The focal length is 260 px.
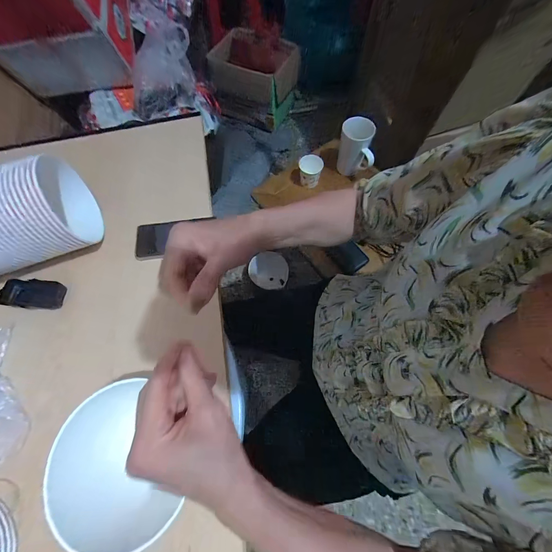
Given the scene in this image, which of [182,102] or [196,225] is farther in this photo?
[182,102]

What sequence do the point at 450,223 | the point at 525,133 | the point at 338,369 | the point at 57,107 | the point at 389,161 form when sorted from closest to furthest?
1. the point at 525,133
2. the point at 450,223
3. the point at 338,369
4. the point at 389,161
5. the point at 57,107

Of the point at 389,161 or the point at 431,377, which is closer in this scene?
the point at 431,377

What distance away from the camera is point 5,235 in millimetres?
470

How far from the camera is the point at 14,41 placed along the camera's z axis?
82.9cm

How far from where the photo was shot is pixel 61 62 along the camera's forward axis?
887mm

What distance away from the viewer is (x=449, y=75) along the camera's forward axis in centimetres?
62.1

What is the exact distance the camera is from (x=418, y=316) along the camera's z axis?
0.912ft

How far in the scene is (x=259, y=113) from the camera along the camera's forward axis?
1.494 metres

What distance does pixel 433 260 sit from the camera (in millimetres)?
273

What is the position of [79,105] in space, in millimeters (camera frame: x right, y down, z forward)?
(-772, -668, 1022)

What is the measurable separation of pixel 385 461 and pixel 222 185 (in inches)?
49.77

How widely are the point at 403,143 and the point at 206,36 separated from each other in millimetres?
1250

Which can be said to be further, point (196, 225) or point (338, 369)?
point (338, 369)

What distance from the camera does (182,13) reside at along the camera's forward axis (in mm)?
1072

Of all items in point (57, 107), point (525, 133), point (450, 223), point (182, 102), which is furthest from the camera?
point (57, 107)

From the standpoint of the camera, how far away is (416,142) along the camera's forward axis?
74.6 cm

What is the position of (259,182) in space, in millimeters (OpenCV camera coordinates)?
(-96, -526, 1473)

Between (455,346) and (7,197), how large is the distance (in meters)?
0.689

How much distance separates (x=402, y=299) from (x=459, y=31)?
60.7 cm

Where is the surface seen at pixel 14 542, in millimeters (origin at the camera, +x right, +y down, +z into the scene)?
(-373, 379, 371)

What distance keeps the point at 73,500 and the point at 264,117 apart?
171.6 cm

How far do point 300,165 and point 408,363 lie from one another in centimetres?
63.9
